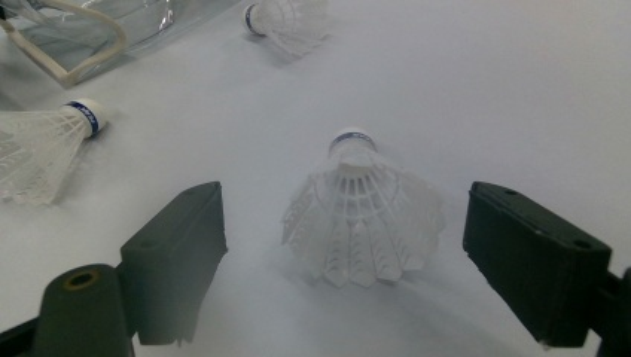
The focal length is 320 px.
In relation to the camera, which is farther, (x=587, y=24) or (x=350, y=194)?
(x=587, y=24)

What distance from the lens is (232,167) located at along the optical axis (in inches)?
7.85

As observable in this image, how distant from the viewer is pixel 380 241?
152 mm

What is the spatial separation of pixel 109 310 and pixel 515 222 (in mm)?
86

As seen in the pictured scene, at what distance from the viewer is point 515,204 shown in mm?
82

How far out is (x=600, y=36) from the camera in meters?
0.232

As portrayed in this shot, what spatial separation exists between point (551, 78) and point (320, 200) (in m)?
0.175

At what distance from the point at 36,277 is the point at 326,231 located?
0.503 feet

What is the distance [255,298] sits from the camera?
0.144 metres

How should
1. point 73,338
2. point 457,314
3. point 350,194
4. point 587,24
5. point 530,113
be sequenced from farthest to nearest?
1. point 587,24
2. point 530,113
3. point 350,194
4. point 457,314
5. point 73,338

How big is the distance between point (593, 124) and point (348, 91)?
0.145 metres

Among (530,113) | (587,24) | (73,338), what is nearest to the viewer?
(73,338)

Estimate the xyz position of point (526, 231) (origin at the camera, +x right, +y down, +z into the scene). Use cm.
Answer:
(4.8, 1.2, 7.4)

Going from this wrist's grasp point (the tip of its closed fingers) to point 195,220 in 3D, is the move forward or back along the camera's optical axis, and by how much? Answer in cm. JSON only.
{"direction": "back", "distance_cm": 3.5}

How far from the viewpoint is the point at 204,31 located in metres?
0.328

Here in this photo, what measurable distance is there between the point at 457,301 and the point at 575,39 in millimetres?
225

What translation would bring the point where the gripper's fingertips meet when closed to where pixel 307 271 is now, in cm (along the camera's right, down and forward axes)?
(-1.2, 3.6, 3.6)

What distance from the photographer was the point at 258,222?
0.170 m

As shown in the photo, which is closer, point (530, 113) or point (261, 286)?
point (261, 286)

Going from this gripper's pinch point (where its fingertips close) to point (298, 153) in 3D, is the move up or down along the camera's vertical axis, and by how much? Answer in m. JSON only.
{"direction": "up", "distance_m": 0.021}

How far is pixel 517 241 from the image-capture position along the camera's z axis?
7.7cm

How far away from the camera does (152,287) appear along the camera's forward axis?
0.064m

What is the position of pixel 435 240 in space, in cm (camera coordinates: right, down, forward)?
(5.5, 2.9, 14.8)

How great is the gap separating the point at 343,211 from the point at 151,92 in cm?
20.3

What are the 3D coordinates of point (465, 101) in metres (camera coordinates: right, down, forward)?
(0.097, -0.049, 0.208)

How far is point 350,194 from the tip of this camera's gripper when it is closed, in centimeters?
5.9

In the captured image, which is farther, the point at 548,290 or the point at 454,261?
the point at 454,261
